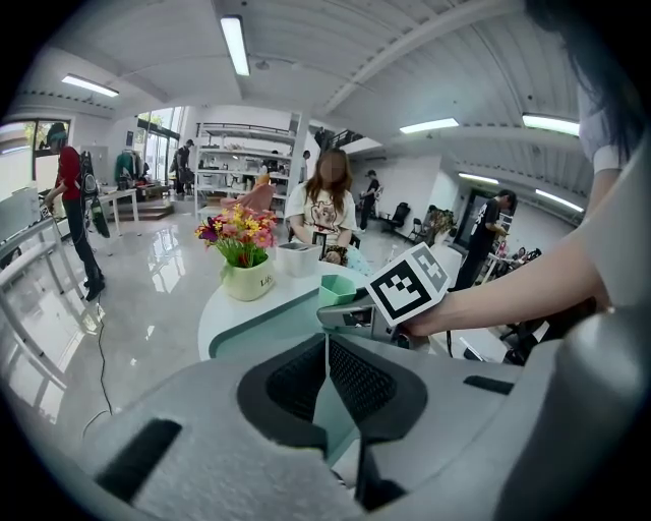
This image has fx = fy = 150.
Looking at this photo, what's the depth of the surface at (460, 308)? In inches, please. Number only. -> 6.1
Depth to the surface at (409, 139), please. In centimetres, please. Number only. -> 310.5
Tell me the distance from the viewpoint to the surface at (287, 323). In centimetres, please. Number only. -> 28.0
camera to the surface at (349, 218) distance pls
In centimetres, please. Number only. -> 100.2
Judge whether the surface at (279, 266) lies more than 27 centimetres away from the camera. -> Yes.
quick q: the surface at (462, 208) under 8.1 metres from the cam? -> Yes.
